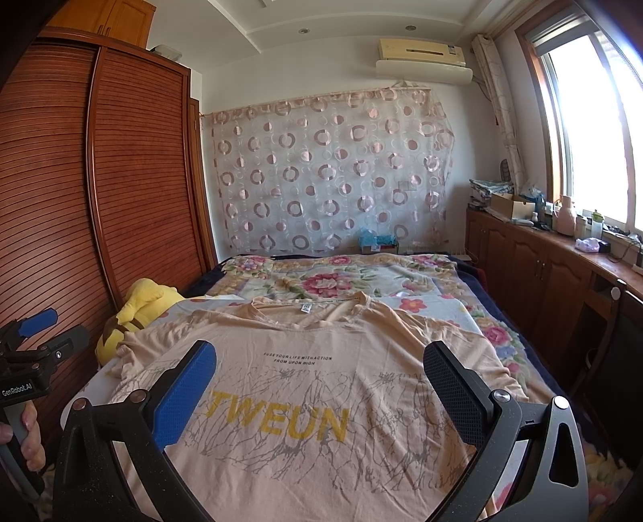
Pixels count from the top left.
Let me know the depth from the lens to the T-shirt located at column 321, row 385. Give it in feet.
about 1.0 feet
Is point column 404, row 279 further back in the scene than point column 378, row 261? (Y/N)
N
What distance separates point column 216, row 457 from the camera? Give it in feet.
about 0.6 feet
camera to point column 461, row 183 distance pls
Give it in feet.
about 6.0 feet
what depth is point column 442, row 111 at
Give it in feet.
about 5.3 feet
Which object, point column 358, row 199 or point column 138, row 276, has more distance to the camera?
point column 358, row 199
